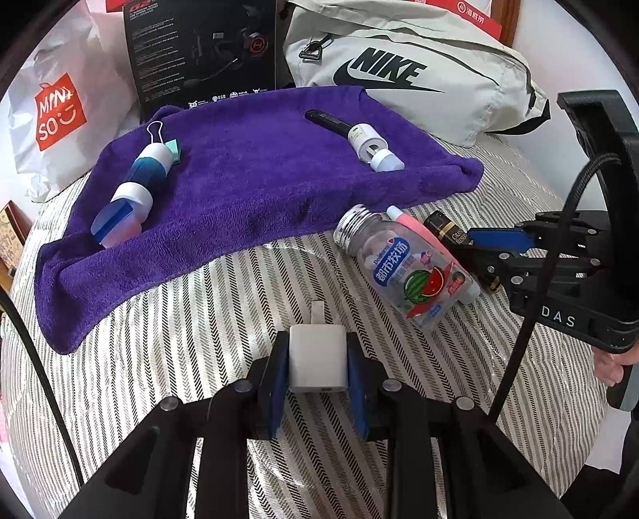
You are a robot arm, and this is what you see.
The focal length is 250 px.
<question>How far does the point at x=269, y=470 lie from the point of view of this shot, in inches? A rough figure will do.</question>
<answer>4 in</answer>
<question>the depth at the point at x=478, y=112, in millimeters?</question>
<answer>210 mm</answer>
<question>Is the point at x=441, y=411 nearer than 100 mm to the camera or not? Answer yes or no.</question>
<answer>yes</answer>
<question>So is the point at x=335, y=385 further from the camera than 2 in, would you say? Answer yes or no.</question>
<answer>yes</answer>
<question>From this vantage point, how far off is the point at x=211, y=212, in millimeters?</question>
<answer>122 mm</answer>
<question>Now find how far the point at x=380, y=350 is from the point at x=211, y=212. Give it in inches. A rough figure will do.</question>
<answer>5 in</answer>
